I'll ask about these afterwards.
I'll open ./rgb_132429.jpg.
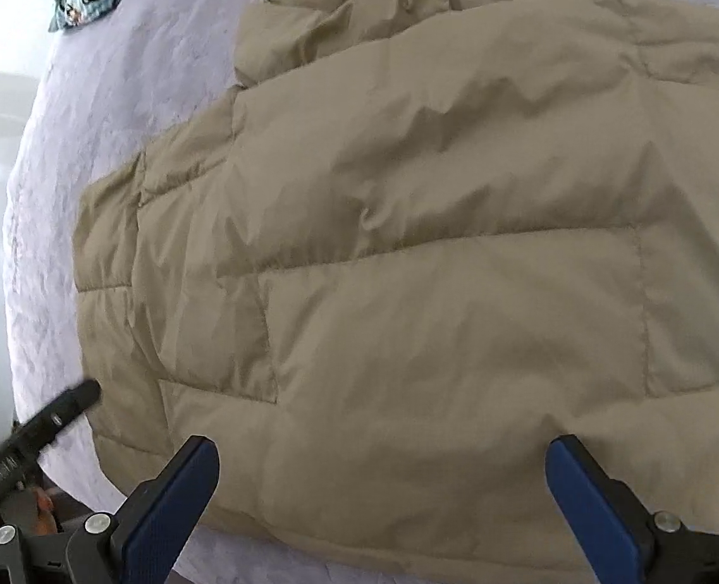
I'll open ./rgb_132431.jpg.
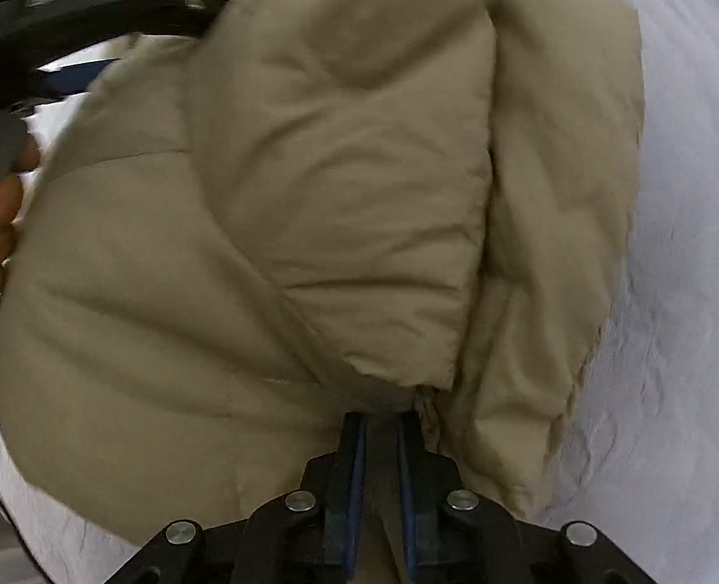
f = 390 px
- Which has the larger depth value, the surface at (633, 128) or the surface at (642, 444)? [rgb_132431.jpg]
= surface at (642, 444)
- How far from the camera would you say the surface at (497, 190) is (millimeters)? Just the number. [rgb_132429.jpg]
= 136
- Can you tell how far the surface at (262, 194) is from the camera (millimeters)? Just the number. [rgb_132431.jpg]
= 101
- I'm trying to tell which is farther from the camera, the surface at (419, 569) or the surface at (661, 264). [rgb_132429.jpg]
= surface at (419, 569)
